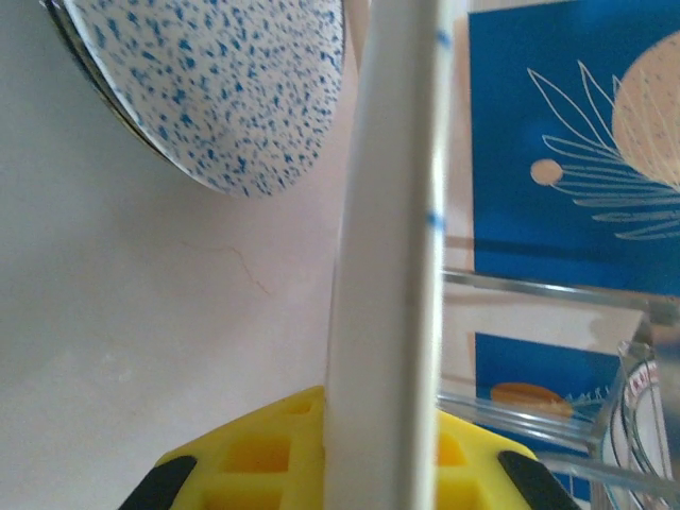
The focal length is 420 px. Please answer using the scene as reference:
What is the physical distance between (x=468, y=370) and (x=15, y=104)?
2.821ft

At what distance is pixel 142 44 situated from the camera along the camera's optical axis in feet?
0.635

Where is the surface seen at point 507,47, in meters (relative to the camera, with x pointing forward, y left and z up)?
(0.425, -0.171, 0.213)

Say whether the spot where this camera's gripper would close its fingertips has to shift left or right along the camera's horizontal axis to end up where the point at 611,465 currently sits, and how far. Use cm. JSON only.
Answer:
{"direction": "right", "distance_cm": 22.3}

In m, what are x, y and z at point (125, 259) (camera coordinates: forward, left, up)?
(0.232, 0.120, -0.003)

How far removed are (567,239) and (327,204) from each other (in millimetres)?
340

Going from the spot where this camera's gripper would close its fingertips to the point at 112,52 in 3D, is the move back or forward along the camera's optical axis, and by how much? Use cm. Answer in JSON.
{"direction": "forward", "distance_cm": 8.2}

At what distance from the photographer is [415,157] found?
0.060m

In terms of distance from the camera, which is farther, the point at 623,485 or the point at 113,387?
the point at 623,485

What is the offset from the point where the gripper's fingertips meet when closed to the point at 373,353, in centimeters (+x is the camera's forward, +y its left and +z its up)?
(-3.8, -0.3, 2.2)

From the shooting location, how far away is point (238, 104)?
0.259m

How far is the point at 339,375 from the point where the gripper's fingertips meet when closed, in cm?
4.0

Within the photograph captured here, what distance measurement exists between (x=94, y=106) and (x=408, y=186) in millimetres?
208

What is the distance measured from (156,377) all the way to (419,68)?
257 millimetres

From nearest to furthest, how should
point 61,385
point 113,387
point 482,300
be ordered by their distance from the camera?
1. point 61,385
2. point 113,387
3. point 482,300

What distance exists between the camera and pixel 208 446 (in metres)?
0.067

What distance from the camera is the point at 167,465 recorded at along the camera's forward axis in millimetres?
61

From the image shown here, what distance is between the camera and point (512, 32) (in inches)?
16.31

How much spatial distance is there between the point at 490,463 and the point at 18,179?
0.690 ft

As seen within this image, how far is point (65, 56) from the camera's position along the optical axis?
19.2 centimetres

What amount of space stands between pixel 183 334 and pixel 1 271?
11.7 centimetres

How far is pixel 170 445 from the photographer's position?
0.907 feet

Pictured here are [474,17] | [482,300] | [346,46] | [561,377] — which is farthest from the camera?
[561,377]

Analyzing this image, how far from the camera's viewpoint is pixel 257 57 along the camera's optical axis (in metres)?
0.273

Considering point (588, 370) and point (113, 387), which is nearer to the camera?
point (113, 387)

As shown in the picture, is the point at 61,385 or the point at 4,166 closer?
the point at 4,166

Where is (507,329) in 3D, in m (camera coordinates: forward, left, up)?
(0.736, -0.295, -0.133)
